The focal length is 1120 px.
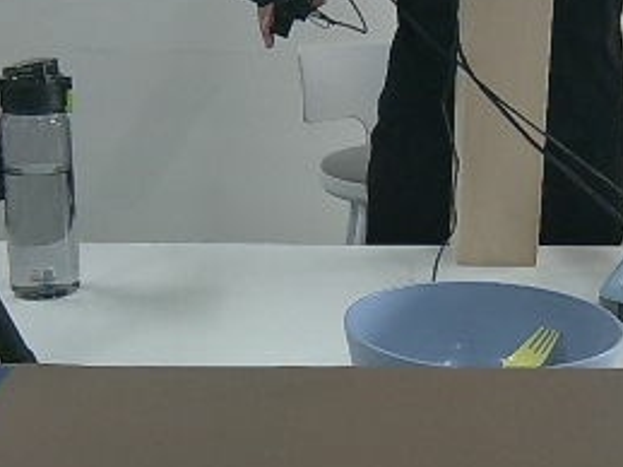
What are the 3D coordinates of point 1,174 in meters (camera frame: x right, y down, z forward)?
(-0.299, -0.056, 1.117)

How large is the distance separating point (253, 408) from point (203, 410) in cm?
2.7

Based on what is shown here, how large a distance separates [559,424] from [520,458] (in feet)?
0.16

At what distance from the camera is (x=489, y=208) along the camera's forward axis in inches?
49.06

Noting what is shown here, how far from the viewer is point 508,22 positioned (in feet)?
3.95

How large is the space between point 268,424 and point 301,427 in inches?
0.70

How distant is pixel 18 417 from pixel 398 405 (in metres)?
0.20

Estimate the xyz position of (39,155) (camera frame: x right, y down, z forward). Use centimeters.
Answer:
(-25.9, -7.4, 110.4)

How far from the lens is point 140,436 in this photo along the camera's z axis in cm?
58.0

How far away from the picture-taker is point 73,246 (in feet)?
3.78

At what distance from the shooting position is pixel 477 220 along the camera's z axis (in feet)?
4.11

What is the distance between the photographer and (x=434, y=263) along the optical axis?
127.0cm

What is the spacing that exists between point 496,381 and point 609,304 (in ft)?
1.52

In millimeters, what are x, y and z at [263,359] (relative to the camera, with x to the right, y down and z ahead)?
(-42, 110, 973)

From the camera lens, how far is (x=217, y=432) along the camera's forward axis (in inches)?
23.06

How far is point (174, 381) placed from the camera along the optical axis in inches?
25.65

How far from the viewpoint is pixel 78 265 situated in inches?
46.20
